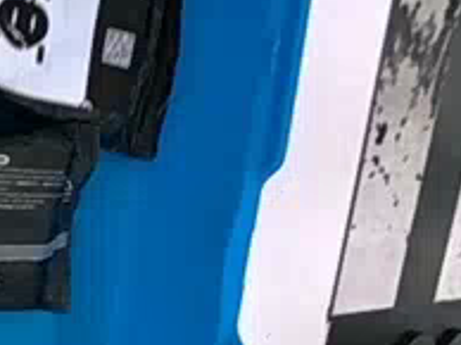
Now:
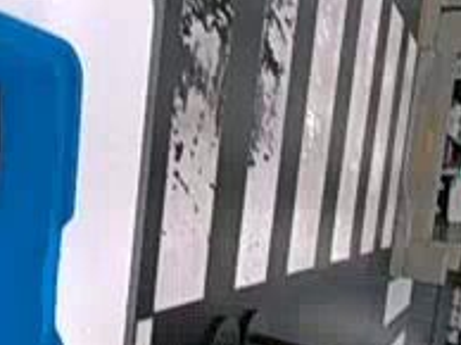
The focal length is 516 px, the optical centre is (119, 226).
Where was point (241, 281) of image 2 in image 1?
[443, 294]
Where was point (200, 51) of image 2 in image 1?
[421, 13]
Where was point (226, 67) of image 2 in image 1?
[453, 33]
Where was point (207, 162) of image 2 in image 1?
[416, 149]
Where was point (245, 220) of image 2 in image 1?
[458, 221]
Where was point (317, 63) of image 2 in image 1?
out of view
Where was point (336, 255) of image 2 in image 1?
out of view
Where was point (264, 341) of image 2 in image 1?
out of view
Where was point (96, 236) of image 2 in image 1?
[298, 209]
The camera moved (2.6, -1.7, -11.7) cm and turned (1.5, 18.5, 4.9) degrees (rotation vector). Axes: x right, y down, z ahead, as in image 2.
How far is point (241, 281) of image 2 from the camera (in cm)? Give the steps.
In image 1: (443, 294)
Lens distortion: small
With the camera's turn undone = (443, 294) rotated by (-1.5, -18.5, -4.9) degrees = (249, 280)
Shift in x = 249 - 241 = 8 px, too small to triangulate
Estimated depth: about 266.7 cm
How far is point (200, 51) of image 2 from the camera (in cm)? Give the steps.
In image 1: (421, 13)
Lens distortion: small
With the camera's turn undone = (421, 13) rotated by (-1.5, -18.5, -4.9) degrees = (210, 36)
Shift in y = 36 - 51 = -15 px
Pixels from centre = 36 - 226 = -190 px
Depth = (focal length * move down - pixels from centre * move ahead) / shift = (516 * (-1.7) - (-190) * (-11.7)) / (-15) = (-877.2 - 2223) / (-15) = -3100.2 / (-15) = 206.7 cm
